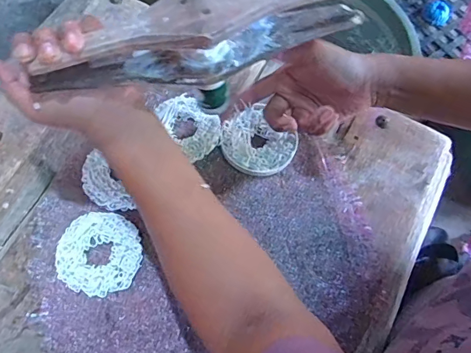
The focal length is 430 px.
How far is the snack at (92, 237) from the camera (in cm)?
42.4
